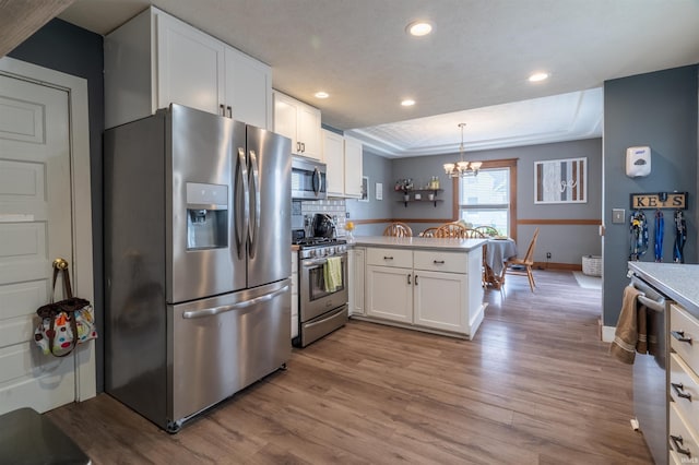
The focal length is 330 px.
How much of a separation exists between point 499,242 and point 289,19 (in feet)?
14.0

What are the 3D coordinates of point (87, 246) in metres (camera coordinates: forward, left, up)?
(2.16, 1.71, -0.09)

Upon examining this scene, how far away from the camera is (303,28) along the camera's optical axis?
2.17 m

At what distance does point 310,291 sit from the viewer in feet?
10.0

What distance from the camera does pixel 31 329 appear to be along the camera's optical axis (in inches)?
77.4

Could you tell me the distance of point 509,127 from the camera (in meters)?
5.79

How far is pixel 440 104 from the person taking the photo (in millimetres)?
3672

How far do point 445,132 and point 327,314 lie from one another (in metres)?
4.38

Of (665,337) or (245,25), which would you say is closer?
(665,337)

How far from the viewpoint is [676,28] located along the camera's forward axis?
222cm

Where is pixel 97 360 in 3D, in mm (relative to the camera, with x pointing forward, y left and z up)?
(2223, 1696, -864)

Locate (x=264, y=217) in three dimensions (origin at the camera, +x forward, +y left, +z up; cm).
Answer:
(232, 59, 10)

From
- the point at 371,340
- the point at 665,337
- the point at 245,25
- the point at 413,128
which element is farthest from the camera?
the point at 413,128

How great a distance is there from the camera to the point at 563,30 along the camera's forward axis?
2.20 metres

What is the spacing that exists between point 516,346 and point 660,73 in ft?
8.92

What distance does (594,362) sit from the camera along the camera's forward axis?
2.65m

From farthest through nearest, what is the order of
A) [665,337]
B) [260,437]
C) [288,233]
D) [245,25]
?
1. [288,233]
2. [245,25]
3. [260,437]
4. [665,337]

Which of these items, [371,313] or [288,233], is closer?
[288,233]

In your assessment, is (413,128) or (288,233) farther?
(413,128)

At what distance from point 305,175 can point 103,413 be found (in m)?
2.45

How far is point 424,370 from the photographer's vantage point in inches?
101

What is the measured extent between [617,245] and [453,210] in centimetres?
464

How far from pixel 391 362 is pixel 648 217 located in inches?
105
